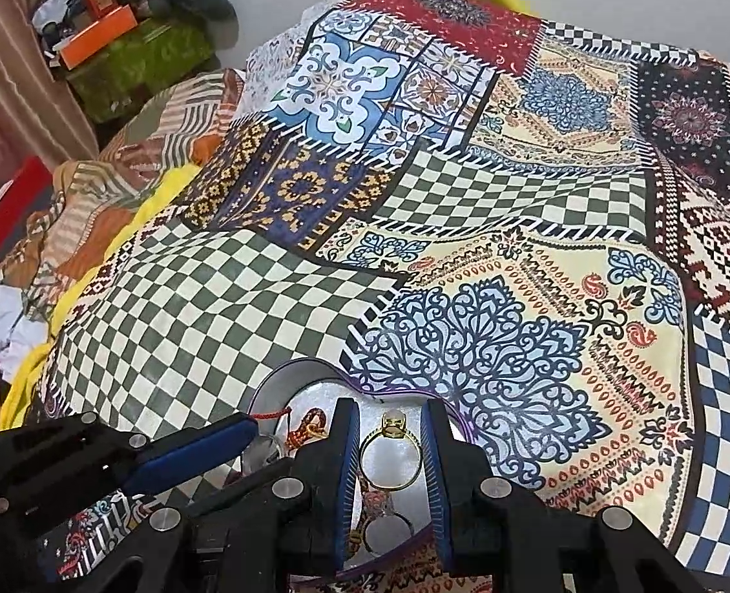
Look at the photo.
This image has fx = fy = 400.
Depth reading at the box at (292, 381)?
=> 176 mm
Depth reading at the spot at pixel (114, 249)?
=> 362 mm
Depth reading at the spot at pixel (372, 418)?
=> 162 mm
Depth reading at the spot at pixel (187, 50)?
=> 1191 mm
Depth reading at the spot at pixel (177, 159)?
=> 728 mm
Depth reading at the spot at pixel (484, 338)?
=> 190 mm
